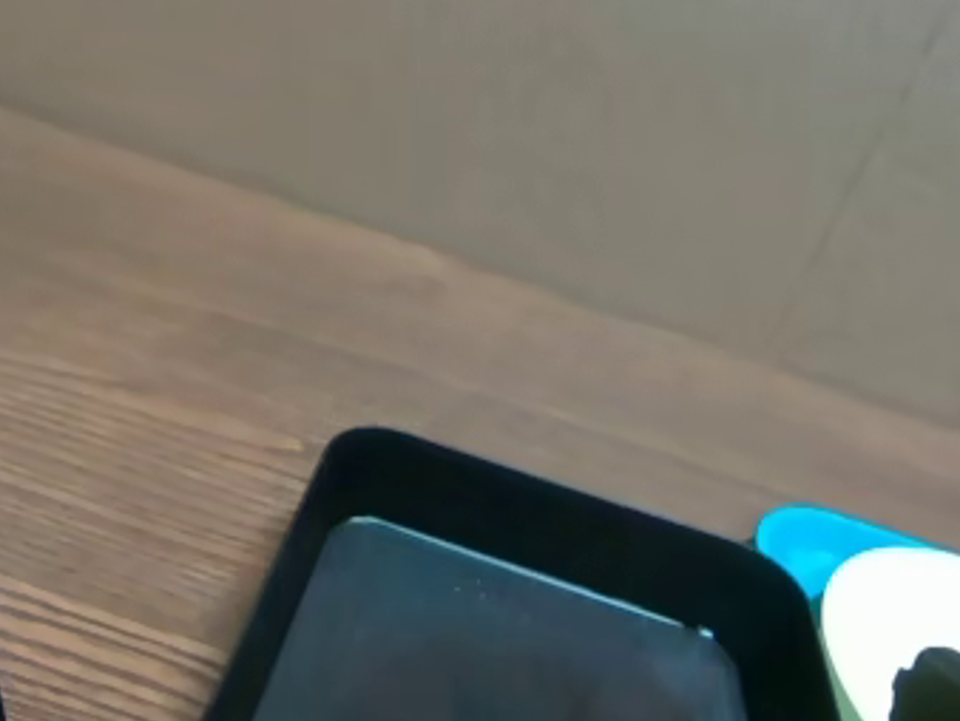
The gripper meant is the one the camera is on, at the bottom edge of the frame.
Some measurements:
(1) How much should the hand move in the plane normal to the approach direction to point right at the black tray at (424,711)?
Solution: Left by 0.008m, down by 0.162m.
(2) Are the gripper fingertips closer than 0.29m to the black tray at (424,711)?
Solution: Yes.
